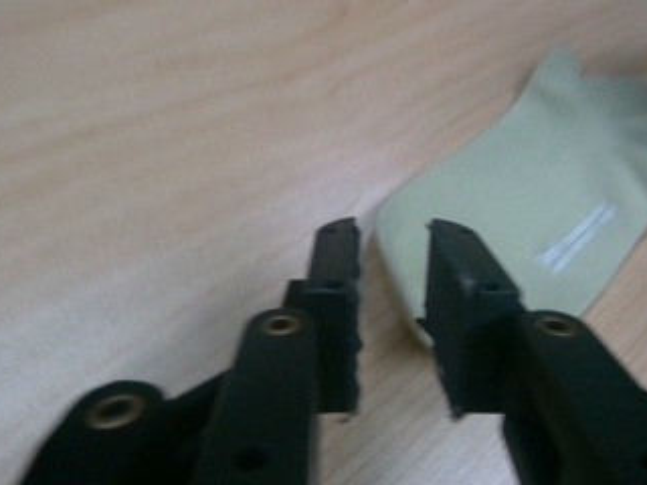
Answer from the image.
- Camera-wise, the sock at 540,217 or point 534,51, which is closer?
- the sock at 540,217
